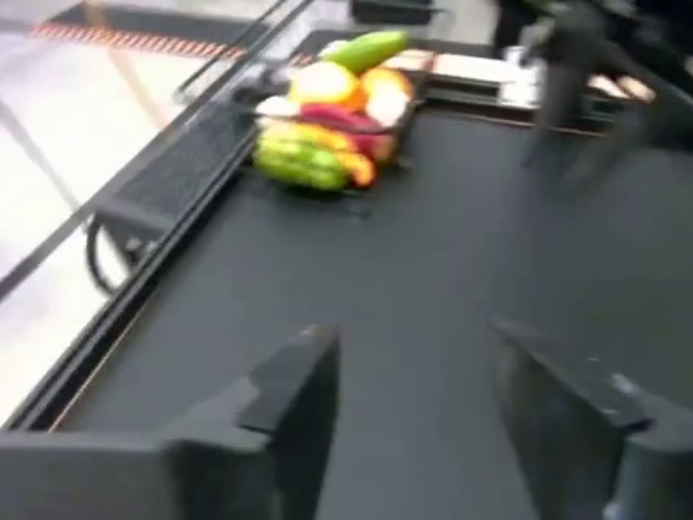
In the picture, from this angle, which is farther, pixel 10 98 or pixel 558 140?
pixel 10 98

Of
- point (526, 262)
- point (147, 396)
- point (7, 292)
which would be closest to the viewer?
point (147, 396)

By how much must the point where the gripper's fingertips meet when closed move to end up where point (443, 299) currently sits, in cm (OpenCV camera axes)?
(7.3, 1.6, 31.5)

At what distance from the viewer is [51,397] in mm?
356

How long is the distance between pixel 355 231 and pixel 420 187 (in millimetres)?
104

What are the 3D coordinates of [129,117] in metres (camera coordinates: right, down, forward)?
(-1.048, -0.688, 2.324)

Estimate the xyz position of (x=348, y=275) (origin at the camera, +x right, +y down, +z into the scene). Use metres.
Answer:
(0.003, 0.015, 0.449)

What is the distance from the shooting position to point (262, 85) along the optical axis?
640mm

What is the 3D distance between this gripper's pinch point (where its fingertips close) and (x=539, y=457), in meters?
0.04

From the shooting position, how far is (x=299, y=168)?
0.51 metres

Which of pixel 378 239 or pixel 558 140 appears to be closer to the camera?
pixel 378 239

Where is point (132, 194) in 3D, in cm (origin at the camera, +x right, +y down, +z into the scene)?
(-44.7, -13.7, 100.5)

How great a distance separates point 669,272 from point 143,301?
0.50 m

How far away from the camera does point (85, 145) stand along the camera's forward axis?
2170 millimetres

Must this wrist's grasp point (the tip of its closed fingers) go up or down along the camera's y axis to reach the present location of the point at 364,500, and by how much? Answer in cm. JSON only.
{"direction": "down", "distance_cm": 14.1}

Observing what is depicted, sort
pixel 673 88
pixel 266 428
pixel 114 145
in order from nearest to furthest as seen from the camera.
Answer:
pixel 266 428 → pixel 673 88 → pixel 114 145

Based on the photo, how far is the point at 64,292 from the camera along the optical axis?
1.58 metres

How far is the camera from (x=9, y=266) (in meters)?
1.67

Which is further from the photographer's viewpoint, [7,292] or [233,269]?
[7,292]

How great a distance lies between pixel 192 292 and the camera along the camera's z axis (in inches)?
17.43

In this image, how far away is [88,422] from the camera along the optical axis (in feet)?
1.18

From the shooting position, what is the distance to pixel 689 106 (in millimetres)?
243

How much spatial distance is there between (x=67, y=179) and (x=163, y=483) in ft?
7.52

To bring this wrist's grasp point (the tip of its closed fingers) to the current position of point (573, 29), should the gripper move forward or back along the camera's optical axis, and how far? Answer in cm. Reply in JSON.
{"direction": "forward", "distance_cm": 13.7}

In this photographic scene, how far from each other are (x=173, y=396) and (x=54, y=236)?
1693mm

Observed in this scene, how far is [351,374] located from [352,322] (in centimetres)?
5.1

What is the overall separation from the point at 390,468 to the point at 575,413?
11.24 inches
